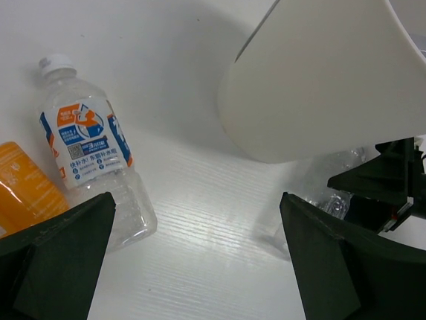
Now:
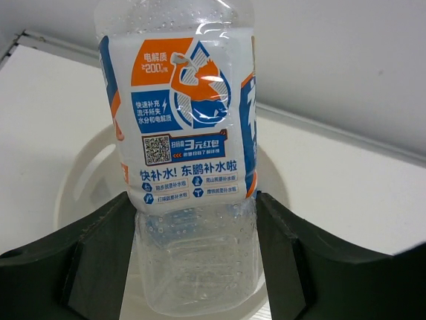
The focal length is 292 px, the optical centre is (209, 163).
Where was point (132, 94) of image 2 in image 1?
moved
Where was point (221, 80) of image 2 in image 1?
moved
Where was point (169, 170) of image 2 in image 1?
moved
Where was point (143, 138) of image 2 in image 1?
moved
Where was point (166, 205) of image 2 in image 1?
moved
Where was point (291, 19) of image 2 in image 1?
out of view
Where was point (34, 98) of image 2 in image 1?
out of view
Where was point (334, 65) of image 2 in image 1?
out of view
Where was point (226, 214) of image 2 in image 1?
moved
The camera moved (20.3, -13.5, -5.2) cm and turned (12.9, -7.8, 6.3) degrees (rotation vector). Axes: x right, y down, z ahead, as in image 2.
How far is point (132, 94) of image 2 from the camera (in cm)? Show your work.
In image 1: it moved, so can't triangulate
Depth by eye: about 10.7 cm
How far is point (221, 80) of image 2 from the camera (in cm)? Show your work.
In image 1: it moved, so can't triangulate
Depth by eye: about 10.8 cm
